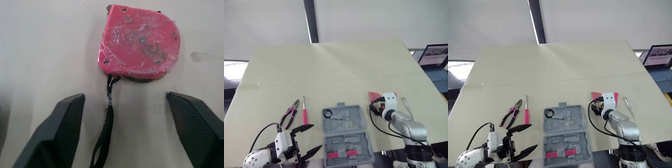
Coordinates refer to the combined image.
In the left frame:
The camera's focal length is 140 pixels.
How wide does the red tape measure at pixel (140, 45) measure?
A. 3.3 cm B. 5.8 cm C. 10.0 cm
B
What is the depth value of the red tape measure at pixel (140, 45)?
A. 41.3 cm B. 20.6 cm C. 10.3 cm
C
